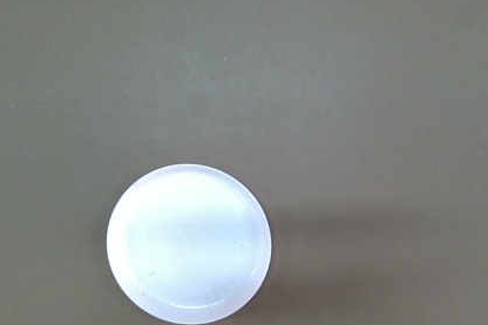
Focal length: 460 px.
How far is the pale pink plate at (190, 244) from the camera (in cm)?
51.9
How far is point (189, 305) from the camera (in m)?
0.538
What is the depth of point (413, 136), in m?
0.510
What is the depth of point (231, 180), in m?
0.502
